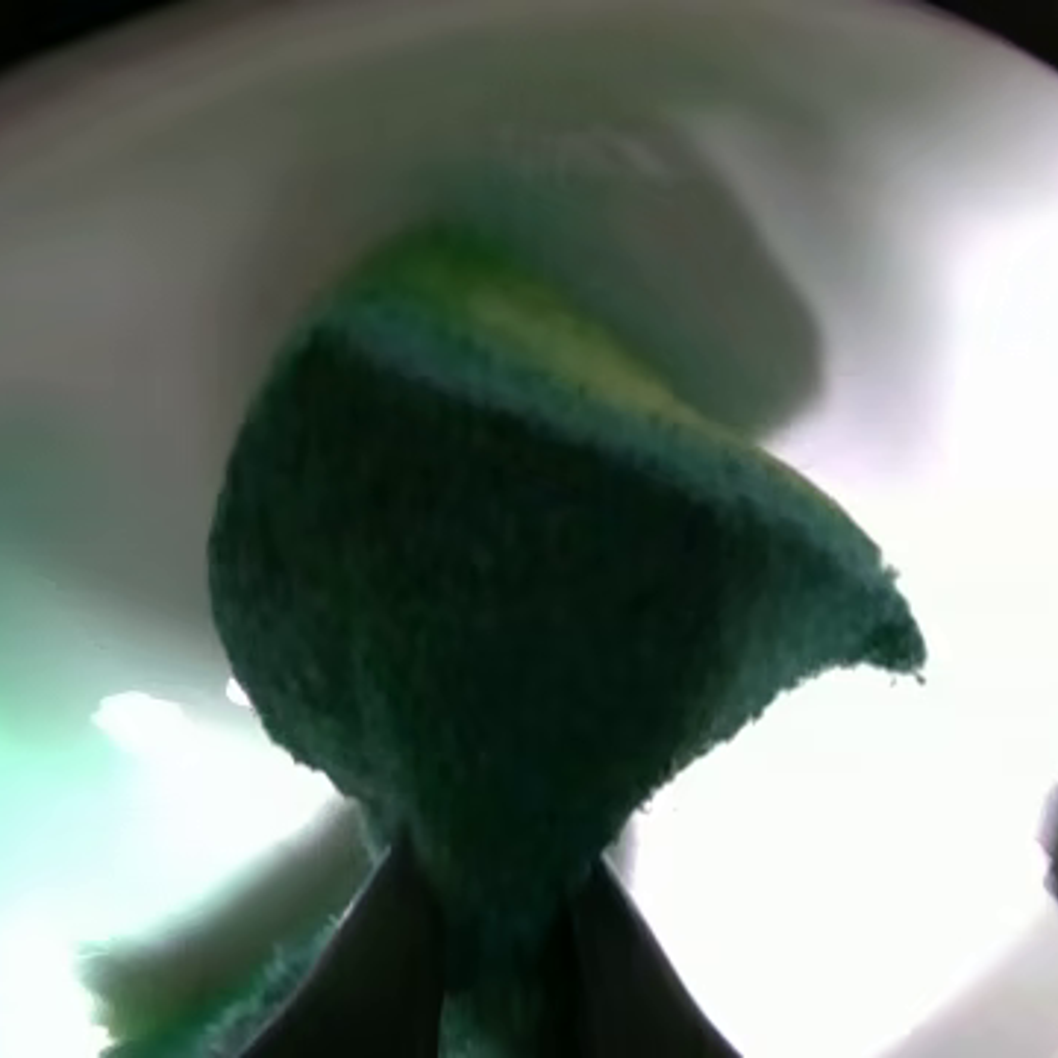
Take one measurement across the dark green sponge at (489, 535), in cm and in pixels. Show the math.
Physical size ~ 5.3 cm
Edge pixels: (317, 316), (675, 771)
Size in pixels = sqrt((675 - 317)**2 + (771 - 316)**2) = 579 px
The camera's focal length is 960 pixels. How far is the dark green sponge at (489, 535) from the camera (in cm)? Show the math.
Depth = focal length * physical size / size in pixels = 960 * 5.3 / 579 = 8.8 cm
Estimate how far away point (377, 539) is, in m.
0.088
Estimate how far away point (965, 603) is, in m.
0.129
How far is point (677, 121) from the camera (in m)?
0.092
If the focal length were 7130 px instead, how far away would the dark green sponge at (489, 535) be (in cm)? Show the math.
Depth = focal length * physical size / size in pixels = 7130 * 5.3 / 579 = 65.3 cm
